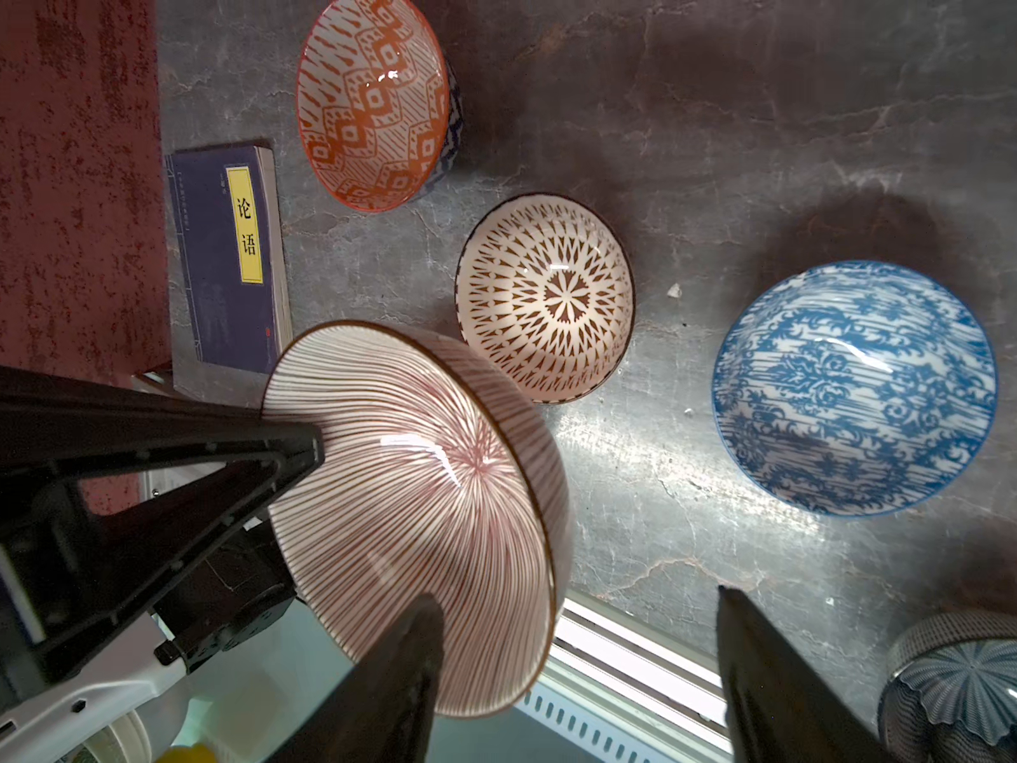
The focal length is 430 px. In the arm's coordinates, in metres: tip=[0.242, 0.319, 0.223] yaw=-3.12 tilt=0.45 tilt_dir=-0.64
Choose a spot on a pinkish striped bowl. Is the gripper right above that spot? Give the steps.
Pinkish striped bowl: pixel (430, 507)
Spot straight below the gripper: (686, 398)
Error right in the image: about -0.081 m
Error up in the image: about -0.013 m
Image right, in the arm's axes = (cos(yaw), sin(yaw)) = (cos(-3.12), sin(-3.12)) = (-1.000, -0.022)
Image up, in the arm's axes = (-sin(yaw), cos(yaw)) = (0.022, -1.000)
Move = error right * image right + error up * image up = -0.081 * (-1.000, -0.022) + (-0.013) * (0.022, -1.000) = (0.081, 0.015) m
New position = tip + move = (0.242, 0.319) + (0.081, 0.015) = (0.323, 0.334) m
Distance to move = sqrt(0.081^2 + 0.015^2) = 0.082 m
Lined up (within 0.02 m)? 0.082 >= 0.02, so no
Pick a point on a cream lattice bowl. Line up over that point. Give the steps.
Cream lattice bowl: pixel (544, 292)
Spot straight below the gripper: (686, 398)
Error right in the image: about -0.095 m
Error up in the image: about 0.064 m
Image right, in the arm's axes = (cos(yaw), sin(yaw)) = (cos(-3.12), sin(-3.12)) = (-1.000, -0.022)
Image up, in the arm's axes = (-sin(yaw), cos(yaw)) = (0.022, -1.000)
Move = error right * image right + error up * image up = -0.095 * (-1.000, -0.022) + 0.064 * (0.022, -1.000) = (0.096, -0.062) m
New position = tip + move = (0.242, 0.319) + (0.096, -0.062) = (0.338, 0.257) m
Distance to move = sqrt(0.096^2 + (-0.062)^2) = 0.114 m
Lined up already (within 0.02 m)? 0.114 >= 0.02, so no
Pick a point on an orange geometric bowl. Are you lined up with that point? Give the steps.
Orange geometric bowl: pixel (370, 75)
Spot straight below the gripper: (686, 398)
Error right in the image: about -0.219 m
Error up in the image: about 0.199 m
Image right, in the arm's axes = (cos(yaw), sin(yaw)) = (cos(-3.12), sin(-3.12)) = (-1.000, -0.022)
Image up, in the arm's axes = (-sin(yaw), cos(yaw)) = (0.022, -1.000)
Move = error right * image right + error up * image up = -0.219 * (-1.000, -0.022) + 0.199 * (0.022, -1.000) = (0.223, -0.194) m
New position = tip + move = (0.242, 0.319) + (0.223, -0.194) = (0.465, 0.125) m
Distance to move = sqrt(0.223^2 + (-0.194)^2) = 0.296 m
Lined up (within 0.02 m)? 0.296 >= 0.02, so no
